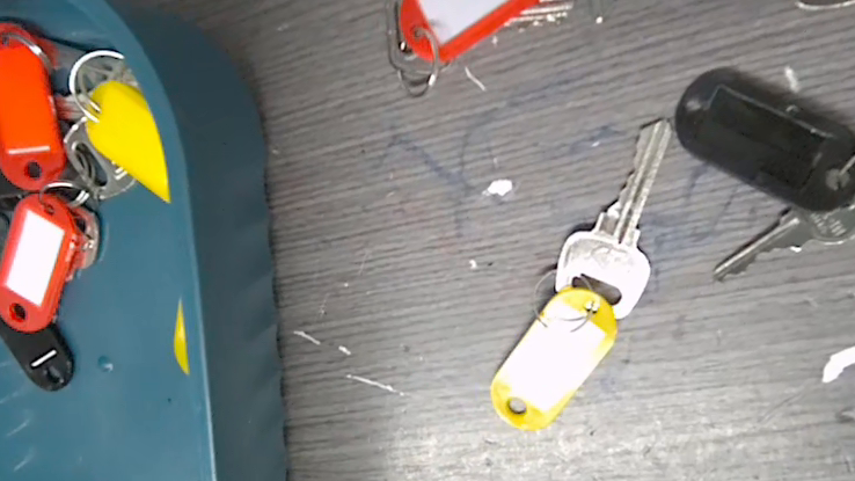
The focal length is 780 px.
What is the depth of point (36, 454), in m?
0.297
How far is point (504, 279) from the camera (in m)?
0.237
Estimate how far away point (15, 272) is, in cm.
26.2
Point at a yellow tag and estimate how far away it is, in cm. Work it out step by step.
Position in the image: (567, 341)
Edges: (505, 420), (601, 296)
Span in the image = √((601 - 505)² + (420 - 296)²) = 157 px
Actual span ≈ 4.9 cm
Distance = focal length × actual span / span in the image = 780 × 4.9 / 157 = 24.3 cm
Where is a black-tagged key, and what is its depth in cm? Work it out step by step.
Position in the image: (752, 128)
Edges: (749, 184), (795, 96)
Span in the image = √((795 - 749)² + (184 - 96)²) = 99 px
Actual span ≈ 2.4 cm
Distance = focal length × actual span / span in the image = 780 × 2.4 / 99 = 18.9 cm
